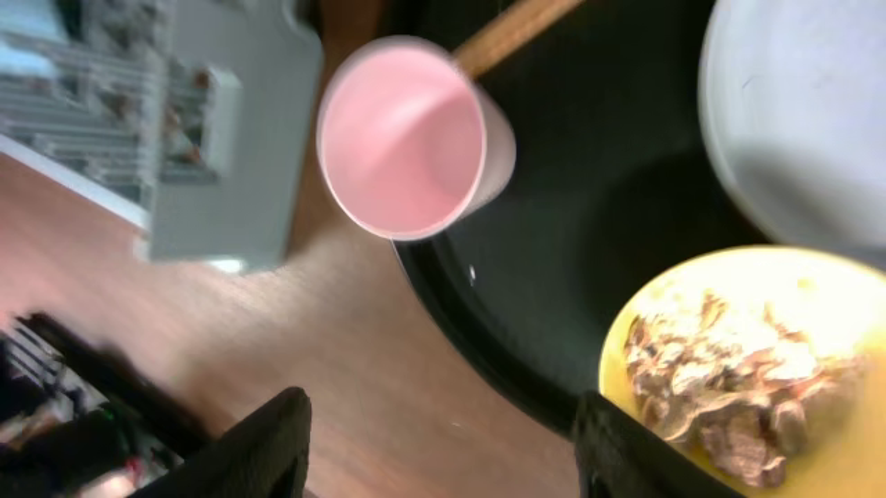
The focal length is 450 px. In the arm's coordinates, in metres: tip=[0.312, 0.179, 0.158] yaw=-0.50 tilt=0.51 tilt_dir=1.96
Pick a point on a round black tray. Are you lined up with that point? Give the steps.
Round black tray: at (613, 208)
Where the gripper would land: (562, 279)
Offset right in the image ≈ 0.024 m
Offset up in the image ≈ 0.039 m
Image right, in the arm's axes = (cos(yaw), sin(yaw)) = (cos(-0.50), sin(-0.50)) = (0.878, -0.479)
Image up, in the arm's axes = (-sin(yaw), cos(yaw)) = (0.479, 0.878)
Move = offset right · image right + offset up · image up = 0.024 · (0.878, -0.479) + 0.039 · (0.479, 0.878) = (0.040, 0.023) m
New position = tip + move = (0.312, 0.179) + (0.040, 0.023) = (0.352, 0.202) m
Distance to move = √(0.040² + 0.023²) = 0.046 m
Lined up (within 0.02 m)? 0.046 ≥ 0.02, so no
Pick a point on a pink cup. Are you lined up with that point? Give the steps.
Pink cup: at (417, 147)
Where the gripper would land: (562, 279)
Offset right in the image ≈ -0.067 m
Offset up in the image ≈ 0.069 m
Image right, in the arm's axes = (cos(yaw), sin(yaw)) = (cos(-0.50), sin(-0.50)) = (0.878, -0.479)
Image up, in the arm's axes = (-sin(yaw), cos(yaw)) = (0.479, 0.878)
Move = offset right · image right + offset up · image up = -0.067 · (0.878, -0.479) + 0.069 · (0.479, 0.878) = (-0.026, 0.093) m
New position = tip + move = (0.312, 0.179) + (-0.026, 0.093) = (0.286, 0.272) m
Distance to move = √((-0.026)² + 0.093²) = 0.097 m
Lined up (within 0.02 m)? 0.097 ≥ 0.02, so no
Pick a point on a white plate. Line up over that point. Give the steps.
White plate: at (792, 89)
Where the gripper would land: (562, 279)
Offset right in the image ≈ 0.095 m
Offset up in the image ≈ 0.093 m
Image right, in the arm's axes = (cos(yaw), sin(yaw)) = (cos(-0.50), sin(-0.50)) = (0.878, -0.479)
Image up, in the arm's axes = (-sin(yaw), cos(yaw)) = (0.479, 0.878)
Move = offset right · image right + offset up · image up = 0.095 · (0.878, -0.479) + 0.093 · (0.479, 0.878) = (0.128, 0.036) m
New position = tip + move = (0.312, 0.179) + (0.128, 0.036) = (0.440, 0.215) m
Distance to move = √(0.128² + 0.036²) = 0.133 m
Lined up before the move (within 0.02 m)? 0.133 ≥ 0.02, so no
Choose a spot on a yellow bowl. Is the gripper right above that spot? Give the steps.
Yellow bowl: at (838, 471)
Where the gripper would land: (562, 279)
Offset right in the image ≈ 0.116 m
Offset up in the image ≈ -0.065 m
Image right, in the arm's axes = (cos(yaw), sin(yaw)) = (cos(-0.50), sin(-0.50)) = (0.878, -0.479)
Image up, in the arm's axes = (-sin(yaw), cos(yaw)) = (0.479, 0.878)
Move = offset right · image right + offset up · image up = 0.116 · (0.878, -0.479) + (-0.065) · (0.479, 0.878) = (0.071, -0.113) m
New position = tip + move = (0.312, 0.179) + (0.071, -0.113) = (0.383, 0.066) m
Distance to move = √(0.071² + (-0.113)²) = 0.133 m
Lined up (within 0.02 m)? 0.133 ≥ 0.02, so no
